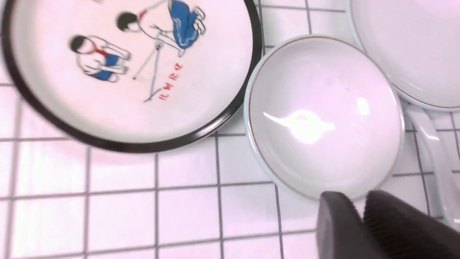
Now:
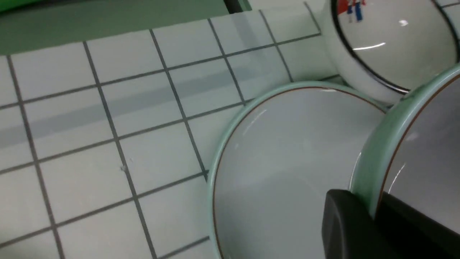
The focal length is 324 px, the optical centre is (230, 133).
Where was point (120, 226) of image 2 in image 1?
out of view
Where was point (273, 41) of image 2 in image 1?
out of view
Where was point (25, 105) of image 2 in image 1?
out of view
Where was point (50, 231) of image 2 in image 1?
out of view
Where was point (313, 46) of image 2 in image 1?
out of view
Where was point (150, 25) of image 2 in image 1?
out of view
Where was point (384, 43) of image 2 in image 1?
out of view
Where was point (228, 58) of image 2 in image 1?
out of view
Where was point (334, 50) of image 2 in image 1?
out of view
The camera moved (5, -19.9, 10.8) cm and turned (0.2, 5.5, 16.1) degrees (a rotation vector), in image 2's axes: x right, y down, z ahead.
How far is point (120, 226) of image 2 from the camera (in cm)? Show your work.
Same point in image 1: out of view, so can't triangulate
Depth by eye ≈ 19.2 cm
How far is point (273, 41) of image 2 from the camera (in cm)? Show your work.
Same point in image 1: out of view, so can't triangulate
Depth by eye ≈ 26.6 cm
